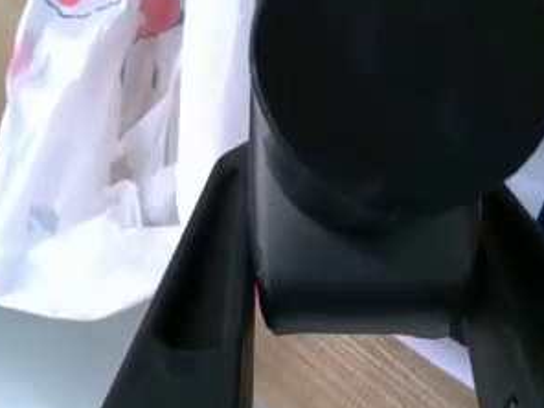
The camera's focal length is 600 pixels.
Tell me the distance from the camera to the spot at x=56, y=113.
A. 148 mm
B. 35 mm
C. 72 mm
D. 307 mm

D.

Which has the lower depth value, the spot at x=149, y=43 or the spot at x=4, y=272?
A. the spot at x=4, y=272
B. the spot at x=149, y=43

A.

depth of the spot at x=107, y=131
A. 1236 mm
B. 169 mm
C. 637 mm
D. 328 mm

D.

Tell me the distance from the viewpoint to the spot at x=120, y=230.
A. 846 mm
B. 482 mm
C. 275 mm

C.

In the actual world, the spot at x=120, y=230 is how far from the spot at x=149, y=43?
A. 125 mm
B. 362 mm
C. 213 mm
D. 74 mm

A.

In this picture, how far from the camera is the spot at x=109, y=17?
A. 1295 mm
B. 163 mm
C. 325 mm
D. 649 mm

C.

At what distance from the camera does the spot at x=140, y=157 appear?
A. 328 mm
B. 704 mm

A.

